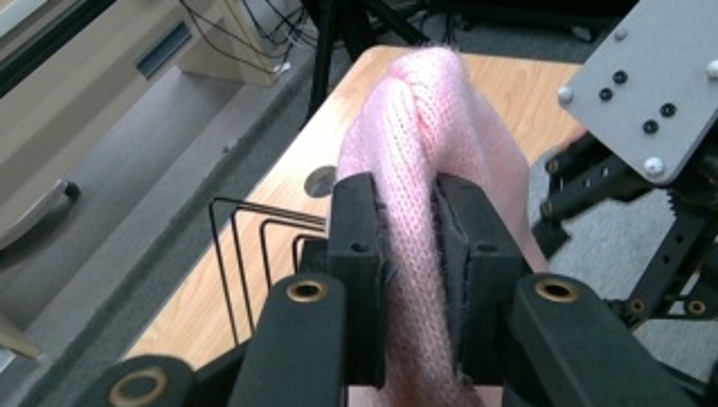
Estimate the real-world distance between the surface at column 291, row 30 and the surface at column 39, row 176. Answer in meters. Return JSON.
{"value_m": 1.13}
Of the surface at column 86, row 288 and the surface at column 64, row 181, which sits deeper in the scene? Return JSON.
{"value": "surface at column 64, row 181"}
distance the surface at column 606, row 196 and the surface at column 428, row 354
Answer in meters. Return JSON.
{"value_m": 0.18}
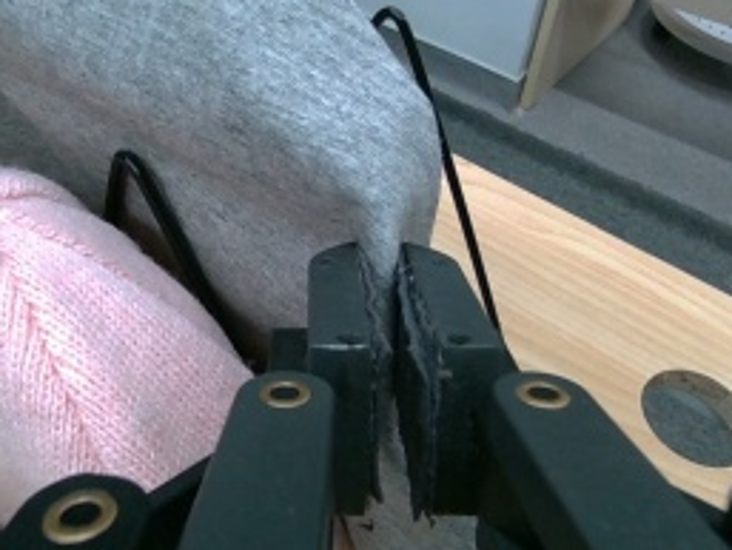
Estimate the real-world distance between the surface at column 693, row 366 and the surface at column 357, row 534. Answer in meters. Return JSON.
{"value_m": 0.27}
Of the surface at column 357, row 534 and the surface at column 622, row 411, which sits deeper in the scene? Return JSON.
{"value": "surface at column 622, row 411"}
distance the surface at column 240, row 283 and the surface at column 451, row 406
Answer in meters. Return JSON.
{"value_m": 0.07}
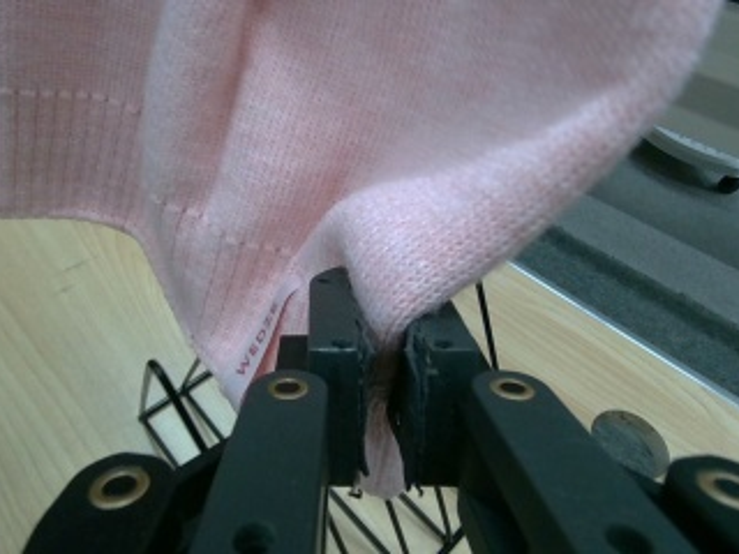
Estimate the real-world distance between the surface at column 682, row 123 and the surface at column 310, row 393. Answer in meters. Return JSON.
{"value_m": 1.36}
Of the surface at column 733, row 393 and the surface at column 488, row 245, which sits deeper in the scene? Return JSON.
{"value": "surface at column 733, row 393"}
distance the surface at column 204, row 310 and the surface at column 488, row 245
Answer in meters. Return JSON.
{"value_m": 0.10}
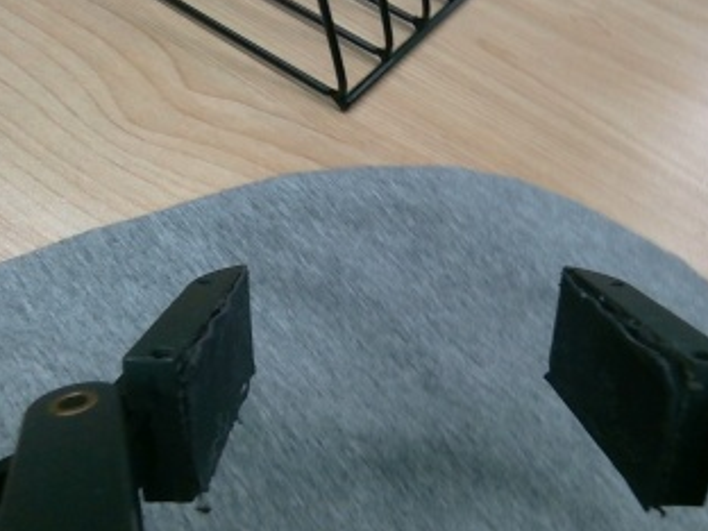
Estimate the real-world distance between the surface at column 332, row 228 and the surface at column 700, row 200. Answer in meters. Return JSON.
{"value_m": 0.15}
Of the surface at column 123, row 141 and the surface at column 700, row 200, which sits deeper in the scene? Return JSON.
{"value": "surface at column 700, row 200"}
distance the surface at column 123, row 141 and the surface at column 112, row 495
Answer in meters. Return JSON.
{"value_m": 0.14}
